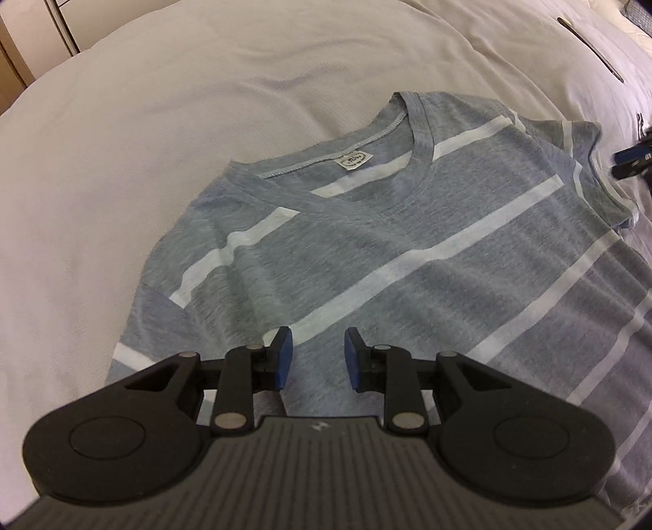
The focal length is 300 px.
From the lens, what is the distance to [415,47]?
0.946ft

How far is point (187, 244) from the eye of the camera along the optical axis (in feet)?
0.590

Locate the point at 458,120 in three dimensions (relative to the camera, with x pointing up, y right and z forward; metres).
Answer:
(0.127, 0.115, 0.222)

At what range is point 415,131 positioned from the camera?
21.5cm

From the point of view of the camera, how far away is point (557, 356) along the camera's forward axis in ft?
0.495

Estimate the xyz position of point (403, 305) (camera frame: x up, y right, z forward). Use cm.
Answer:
(-2.1, 4.4, 16.6)

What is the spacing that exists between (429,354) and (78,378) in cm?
23.0

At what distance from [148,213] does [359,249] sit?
16.1 cm

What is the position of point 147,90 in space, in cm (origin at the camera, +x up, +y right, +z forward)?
(20.9, -20.9, 27.0)

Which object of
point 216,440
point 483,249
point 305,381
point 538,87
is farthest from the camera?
point 538,87

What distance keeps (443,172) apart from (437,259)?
71mm

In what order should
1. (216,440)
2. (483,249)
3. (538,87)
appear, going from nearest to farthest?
(216,440), (483,249), (538,87)

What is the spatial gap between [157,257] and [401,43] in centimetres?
35.7

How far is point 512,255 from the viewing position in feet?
0.588

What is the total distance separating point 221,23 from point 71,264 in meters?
0.402

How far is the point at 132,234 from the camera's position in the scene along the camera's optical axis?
0.195 m

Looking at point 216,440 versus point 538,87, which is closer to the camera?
point 216,440

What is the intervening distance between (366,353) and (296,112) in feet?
0.716

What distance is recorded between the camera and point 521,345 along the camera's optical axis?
0.512ft

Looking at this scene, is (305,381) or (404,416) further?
(305,381)

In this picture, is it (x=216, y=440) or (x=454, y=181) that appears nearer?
(x=216, y=440)

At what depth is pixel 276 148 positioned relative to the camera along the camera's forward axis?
22.5cm

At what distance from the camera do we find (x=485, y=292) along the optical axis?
0.168m
